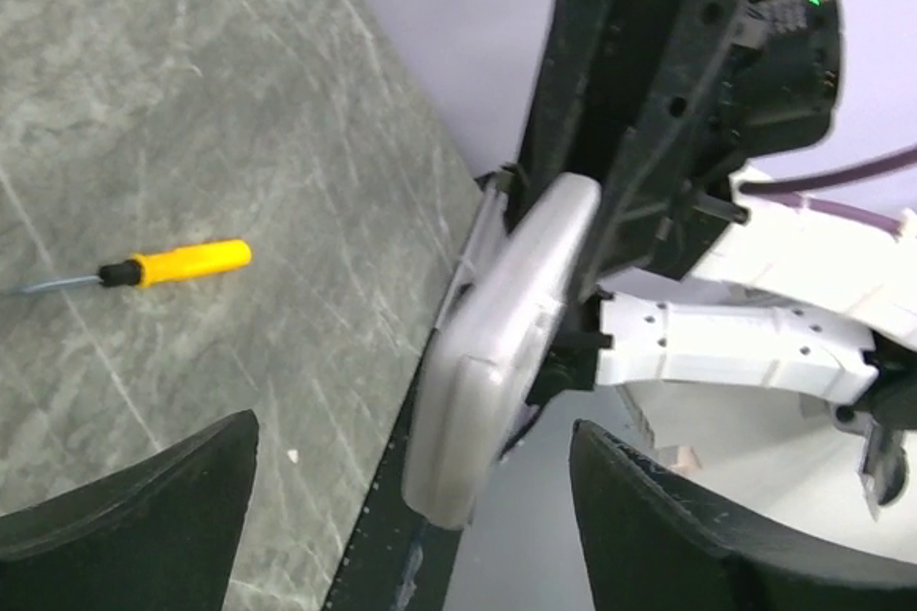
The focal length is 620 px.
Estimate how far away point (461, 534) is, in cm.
54.1
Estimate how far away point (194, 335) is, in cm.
36.6
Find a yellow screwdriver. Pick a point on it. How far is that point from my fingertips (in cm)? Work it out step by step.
Where the fingertips would meet: at (412, 431), depth ≈ 14.9 cm
Yellow screwdriver: at (188, 262), depth ≈ 35.4 cm
Forward = object depth - fingertip depth = 35.4 - 14.9 = 20.5 cm
Right of the fingertips ≈ -13.7 cm
Down from the fingertips ≈ -7.2 cm
Total distance = √(forward² + right² + down²) = √(20.5² + (-13.7)² + (-7.2)²) = 25.7 cm
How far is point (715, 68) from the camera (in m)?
0.21
